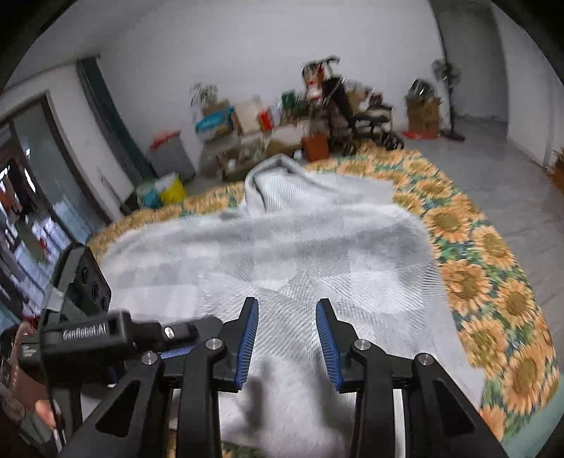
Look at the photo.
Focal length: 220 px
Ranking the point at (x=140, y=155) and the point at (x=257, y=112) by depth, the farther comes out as the point at (x=140, y=155).
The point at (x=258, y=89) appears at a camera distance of 1.92 metres.
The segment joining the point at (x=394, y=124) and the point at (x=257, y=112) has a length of 1.61 metres.
